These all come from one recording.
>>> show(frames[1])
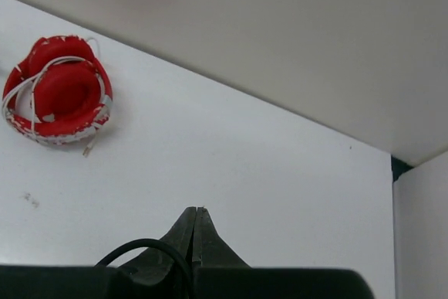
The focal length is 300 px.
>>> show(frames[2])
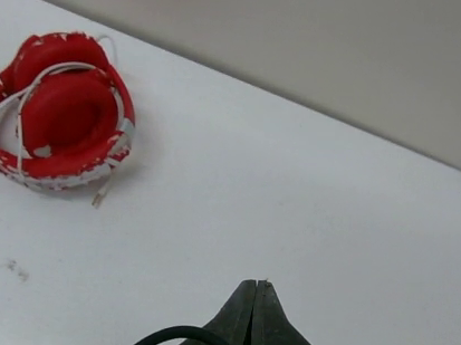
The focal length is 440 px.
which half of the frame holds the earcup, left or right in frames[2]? left
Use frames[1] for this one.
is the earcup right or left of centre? left
